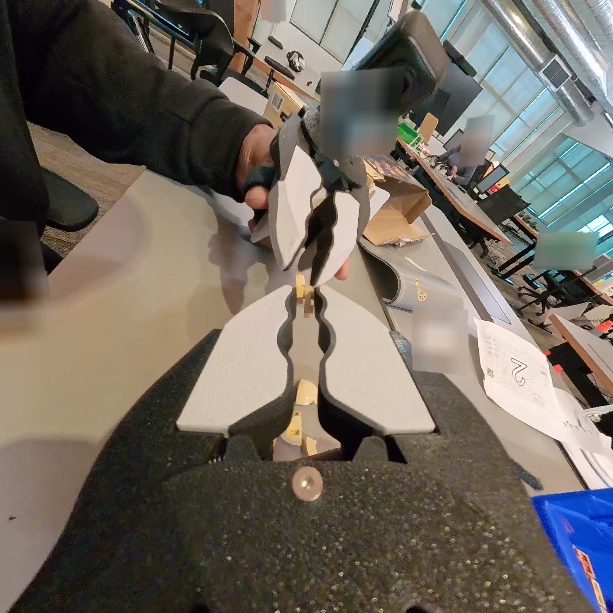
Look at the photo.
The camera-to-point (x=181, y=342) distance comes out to 0.6 feet.
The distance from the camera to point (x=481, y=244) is 15.7 feet.
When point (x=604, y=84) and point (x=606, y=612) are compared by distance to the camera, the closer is point (x=606, y=612).
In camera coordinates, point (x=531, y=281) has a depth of 16.0 feet.
